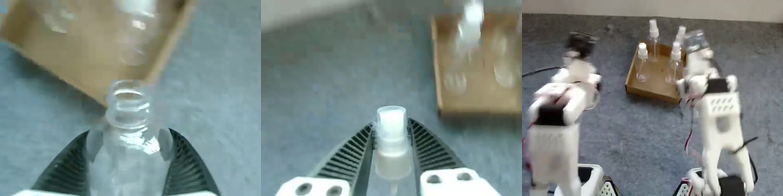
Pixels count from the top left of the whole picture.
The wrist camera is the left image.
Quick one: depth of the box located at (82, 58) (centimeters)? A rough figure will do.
That's 24 cm.
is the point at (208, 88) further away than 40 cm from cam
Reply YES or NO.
NO
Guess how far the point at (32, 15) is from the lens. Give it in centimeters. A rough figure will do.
Maybe 22 cm.
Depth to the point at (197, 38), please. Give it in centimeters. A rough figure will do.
Roughly 25 cm from the viewpoint.
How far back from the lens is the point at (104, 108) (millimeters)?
Roughly 242 mm.
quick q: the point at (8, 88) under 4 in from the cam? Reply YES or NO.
NO
